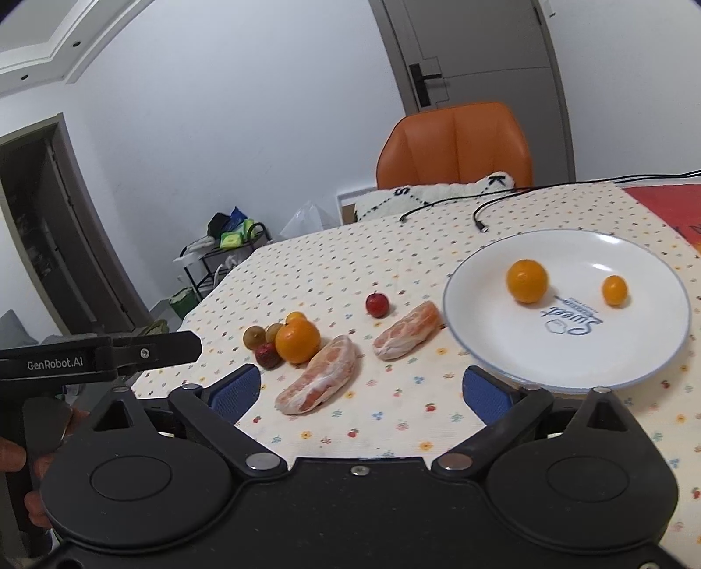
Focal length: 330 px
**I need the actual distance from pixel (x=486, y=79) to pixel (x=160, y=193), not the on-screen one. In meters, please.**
2.24 m.

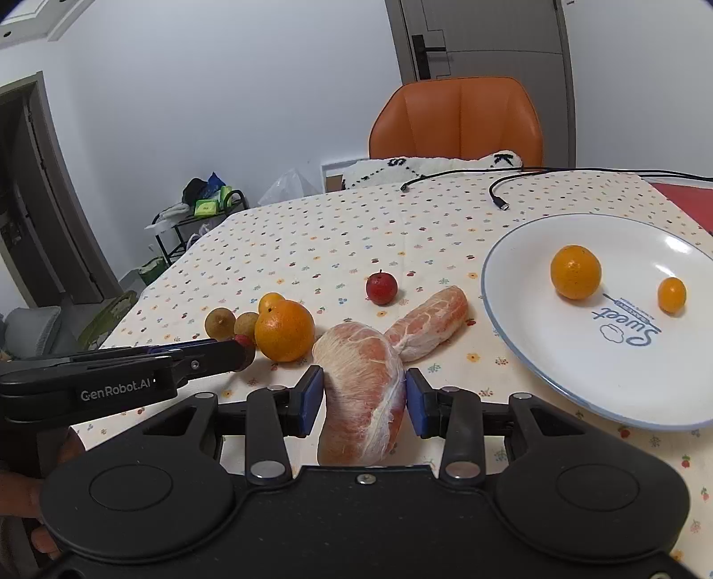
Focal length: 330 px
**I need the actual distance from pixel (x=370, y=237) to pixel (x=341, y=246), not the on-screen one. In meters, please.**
0.03 m.

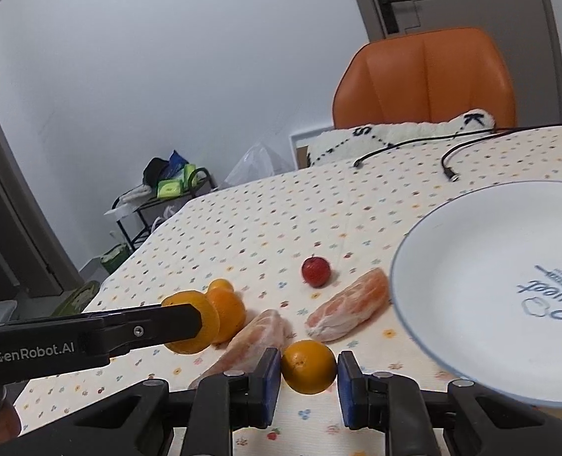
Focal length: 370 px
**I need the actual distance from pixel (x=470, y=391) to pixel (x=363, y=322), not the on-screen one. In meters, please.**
0.17 m.

